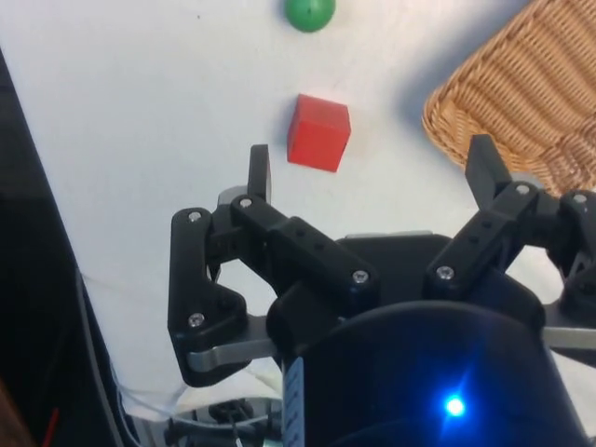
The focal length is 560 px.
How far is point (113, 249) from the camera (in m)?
0.677
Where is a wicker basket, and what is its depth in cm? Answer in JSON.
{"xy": [524, 90], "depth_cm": 53.3}
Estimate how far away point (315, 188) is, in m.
0.622
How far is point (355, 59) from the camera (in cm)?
52.6
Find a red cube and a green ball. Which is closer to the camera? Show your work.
Red cube: at (319, 129), depth ≈ 51.7 cm
Green ball: at (309, 16), depth ≈ 45.9 cm
Depths: 45.9 < 51.7
Closer: green ball
